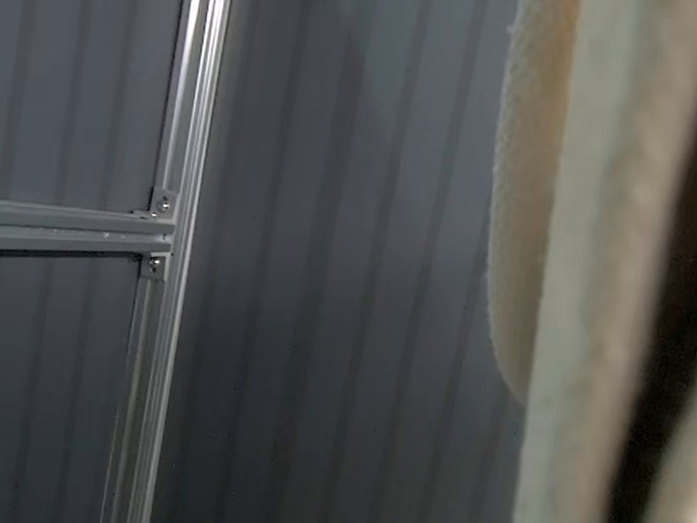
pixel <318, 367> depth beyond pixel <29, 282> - 11 cm
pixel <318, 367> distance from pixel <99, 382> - 22 cm
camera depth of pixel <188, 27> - 76 cm
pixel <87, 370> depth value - 73 cm
